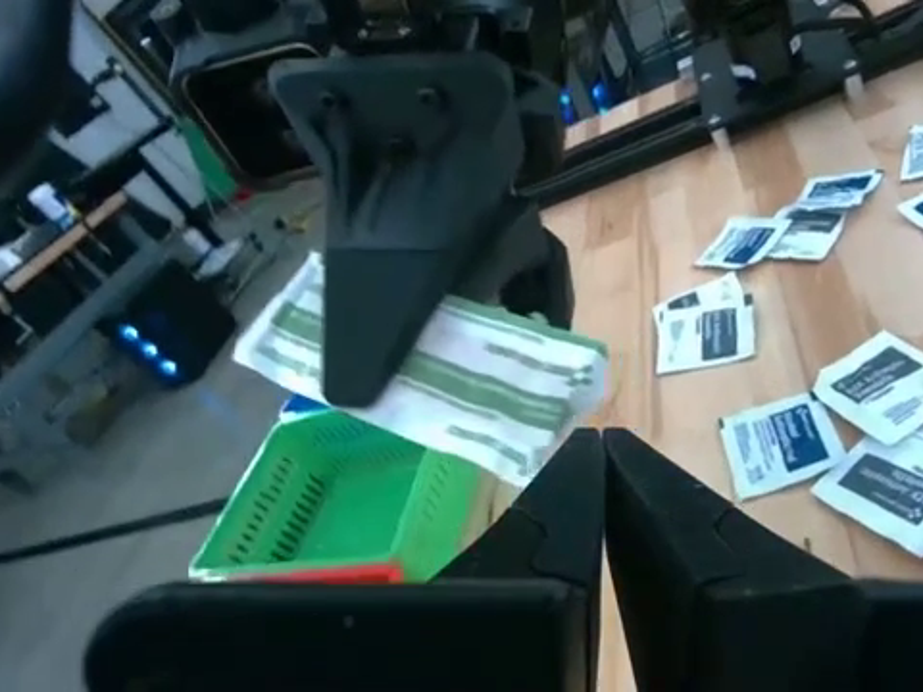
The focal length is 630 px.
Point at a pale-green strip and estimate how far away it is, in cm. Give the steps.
Location: (539, 412)
Edges: (405, 366), (566, 418)
Span in the image = sqrt((566 - 405)**2 + (418 - 366)**2) = 169 px
True span ~ 3.8 cm
Depth = focal length * true span / span in the image = 630 * 3.8 / 169 = 14.2 cm
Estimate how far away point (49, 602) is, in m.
2.256
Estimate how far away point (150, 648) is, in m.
0.036
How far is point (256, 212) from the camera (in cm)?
472.6
